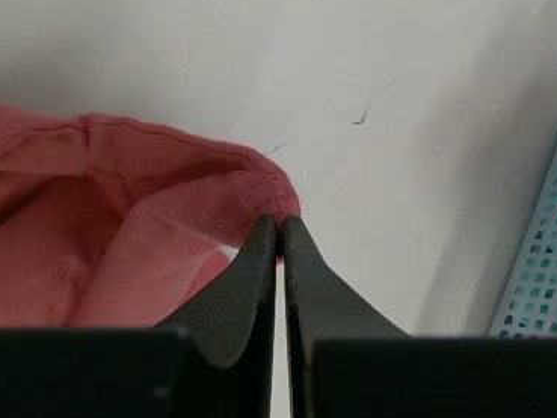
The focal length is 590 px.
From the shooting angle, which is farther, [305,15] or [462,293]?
[462,293]

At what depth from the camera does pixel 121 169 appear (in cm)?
19.9

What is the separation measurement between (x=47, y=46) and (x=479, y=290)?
31.1 cm

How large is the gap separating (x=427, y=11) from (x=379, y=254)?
159 mm

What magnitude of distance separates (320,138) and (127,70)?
0.115 meters

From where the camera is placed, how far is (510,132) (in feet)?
1.371

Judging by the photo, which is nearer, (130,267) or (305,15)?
(130,267)

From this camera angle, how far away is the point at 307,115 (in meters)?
0.330

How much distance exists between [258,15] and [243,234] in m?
0.178

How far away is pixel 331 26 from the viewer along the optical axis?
334 millimetres

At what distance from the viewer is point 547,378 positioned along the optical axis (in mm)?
32

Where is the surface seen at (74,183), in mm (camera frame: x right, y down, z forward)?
(-76, -10, 222)

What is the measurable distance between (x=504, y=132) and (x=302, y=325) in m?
0.373

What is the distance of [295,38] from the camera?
322 mm

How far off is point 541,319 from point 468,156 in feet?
0.370

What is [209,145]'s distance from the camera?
17.8 cm

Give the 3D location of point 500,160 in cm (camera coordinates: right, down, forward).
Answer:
(15.7, -3.4, 41.4)

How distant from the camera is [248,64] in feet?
1.013

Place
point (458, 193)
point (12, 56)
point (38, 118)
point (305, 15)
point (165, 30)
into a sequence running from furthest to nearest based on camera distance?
point (458, 193)
point (305, 15)
point (165, 30)
point (12, 56)
point (38, 118)

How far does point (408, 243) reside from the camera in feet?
1.226

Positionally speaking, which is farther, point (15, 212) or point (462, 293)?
point (462, 293)

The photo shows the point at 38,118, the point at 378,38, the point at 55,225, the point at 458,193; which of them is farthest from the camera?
the point at 458,193

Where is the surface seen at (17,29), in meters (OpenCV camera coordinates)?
(-0.114, -0.078, 0.252)
